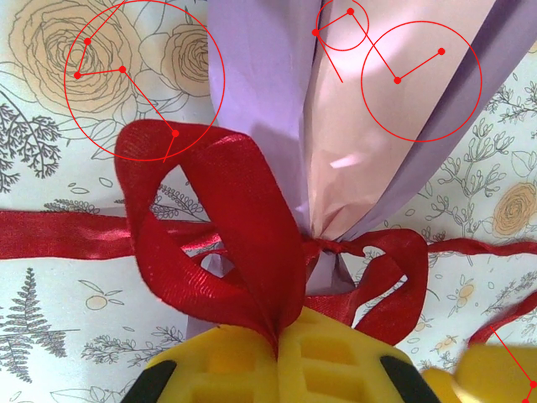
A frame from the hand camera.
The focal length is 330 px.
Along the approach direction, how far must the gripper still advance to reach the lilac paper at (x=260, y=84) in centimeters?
Approximately 2.1 centimeters.

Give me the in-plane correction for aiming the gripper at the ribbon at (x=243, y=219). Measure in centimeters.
Approximately 0.8 centimeters to the left and 3.7 centimeters up.

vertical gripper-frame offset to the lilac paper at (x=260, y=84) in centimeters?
Roughly 6.2 centimeters up.

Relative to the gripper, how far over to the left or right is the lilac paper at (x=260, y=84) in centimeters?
For the lilac paper at (x=260, y=84): 0.5 centimeters to the left.

